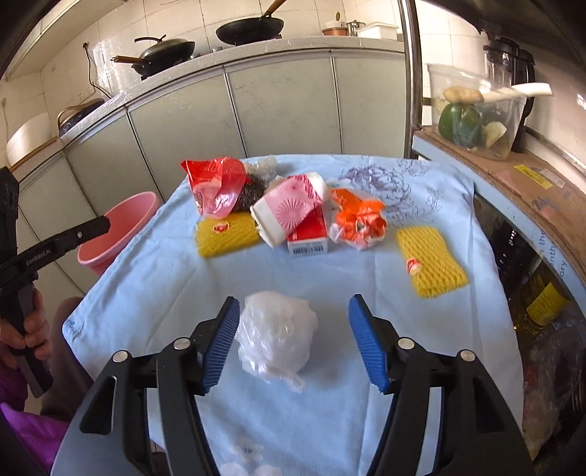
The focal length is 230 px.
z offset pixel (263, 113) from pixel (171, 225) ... 40.4 cm.
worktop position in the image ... (165, 275)
